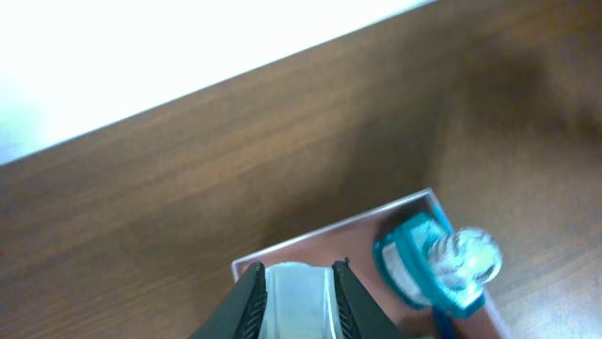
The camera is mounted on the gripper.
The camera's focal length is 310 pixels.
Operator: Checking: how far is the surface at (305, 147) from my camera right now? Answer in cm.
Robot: The depth is 40.6 centimeters.
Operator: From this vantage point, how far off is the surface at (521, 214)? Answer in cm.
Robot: Its depth is about 36.9 centimeters.
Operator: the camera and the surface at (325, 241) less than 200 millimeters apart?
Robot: No
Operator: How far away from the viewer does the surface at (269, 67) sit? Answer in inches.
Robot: It's about 18.1 inches away.
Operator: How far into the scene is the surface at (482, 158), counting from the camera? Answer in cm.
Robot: Estimated at 39.7 centimeters.
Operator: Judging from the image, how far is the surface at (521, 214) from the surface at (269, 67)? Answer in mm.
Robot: About 389 millimeters apart.
